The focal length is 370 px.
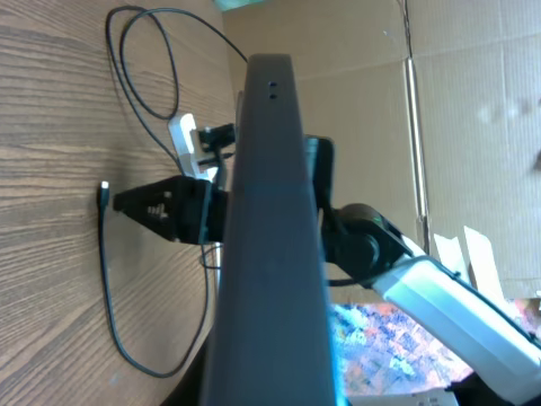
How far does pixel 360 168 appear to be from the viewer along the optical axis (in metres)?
0.93

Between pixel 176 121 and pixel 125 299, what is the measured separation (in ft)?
0.98

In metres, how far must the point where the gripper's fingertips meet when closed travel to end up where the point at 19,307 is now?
0.28

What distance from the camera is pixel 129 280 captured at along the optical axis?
43.8 centimetres

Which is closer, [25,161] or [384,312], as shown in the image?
[25,161]

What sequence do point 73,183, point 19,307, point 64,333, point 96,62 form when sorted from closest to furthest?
point 19,307 → point 64,333 → point 73,183 → point 96,62

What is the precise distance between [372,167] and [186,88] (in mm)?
494

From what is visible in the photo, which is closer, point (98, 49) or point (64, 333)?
point (64, 333)

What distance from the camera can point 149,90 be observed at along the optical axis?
1.772 feet

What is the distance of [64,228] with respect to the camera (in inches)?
13.68

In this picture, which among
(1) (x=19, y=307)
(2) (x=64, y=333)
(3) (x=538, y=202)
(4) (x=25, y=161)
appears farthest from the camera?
(3) (x=538, y=202)

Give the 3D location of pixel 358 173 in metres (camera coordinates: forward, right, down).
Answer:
(0.931, 0.218, -0.074)

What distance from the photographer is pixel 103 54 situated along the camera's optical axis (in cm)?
43.8

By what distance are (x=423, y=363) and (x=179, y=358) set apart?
0.70 m

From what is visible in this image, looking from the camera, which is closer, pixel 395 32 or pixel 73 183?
pixel 73 183

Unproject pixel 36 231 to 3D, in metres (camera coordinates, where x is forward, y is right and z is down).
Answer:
(0.314, -0.211, 0.026)

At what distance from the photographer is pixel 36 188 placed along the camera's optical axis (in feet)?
1.05

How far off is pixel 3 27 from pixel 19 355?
282mm

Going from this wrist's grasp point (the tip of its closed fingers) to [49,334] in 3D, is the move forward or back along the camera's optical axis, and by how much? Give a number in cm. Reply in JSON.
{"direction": "forward", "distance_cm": 22.0}

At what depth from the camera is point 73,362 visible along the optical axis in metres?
0.34

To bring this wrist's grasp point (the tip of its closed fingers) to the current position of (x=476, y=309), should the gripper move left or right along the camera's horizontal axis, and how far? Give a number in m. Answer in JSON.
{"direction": "right", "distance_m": 0.205}

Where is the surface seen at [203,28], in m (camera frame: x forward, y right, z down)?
(0.798, -0.149, -0.385)

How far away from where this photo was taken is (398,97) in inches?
35.18

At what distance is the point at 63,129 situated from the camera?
36.0 cm

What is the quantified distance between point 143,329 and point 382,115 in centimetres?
72.5

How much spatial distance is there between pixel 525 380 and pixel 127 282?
0.43 m

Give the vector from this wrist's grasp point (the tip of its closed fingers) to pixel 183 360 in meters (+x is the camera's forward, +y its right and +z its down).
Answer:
(0.450, -0.125, 0.205)
